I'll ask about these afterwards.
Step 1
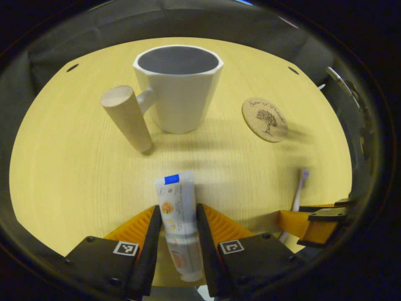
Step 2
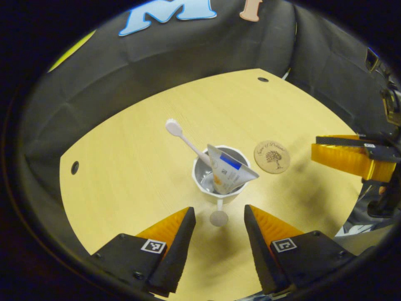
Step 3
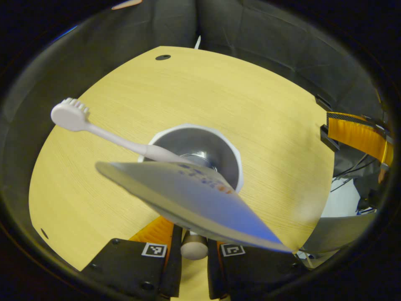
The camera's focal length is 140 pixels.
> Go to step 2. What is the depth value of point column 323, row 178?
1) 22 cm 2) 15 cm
1) 22 cm
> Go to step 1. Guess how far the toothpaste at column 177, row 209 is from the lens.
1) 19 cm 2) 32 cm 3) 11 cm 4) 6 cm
3) 11 cm
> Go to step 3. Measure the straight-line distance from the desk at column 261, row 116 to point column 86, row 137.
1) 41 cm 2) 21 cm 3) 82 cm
1) 41 cm
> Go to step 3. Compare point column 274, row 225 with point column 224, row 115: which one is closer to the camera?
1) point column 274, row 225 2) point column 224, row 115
1) point column 274, row 225
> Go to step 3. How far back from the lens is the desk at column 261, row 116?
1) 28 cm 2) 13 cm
1) 28 cm
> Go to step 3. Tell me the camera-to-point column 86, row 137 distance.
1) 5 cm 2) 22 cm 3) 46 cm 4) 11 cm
2) 22 cm
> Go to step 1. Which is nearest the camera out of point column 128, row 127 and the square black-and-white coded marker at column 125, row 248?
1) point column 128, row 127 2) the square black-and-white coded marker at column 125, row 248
2) the square black-and-white coded marker at column 125, row 248
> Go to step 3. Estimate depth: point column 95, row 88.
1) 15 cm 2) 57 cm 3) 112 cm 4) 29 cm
4) 29 cm
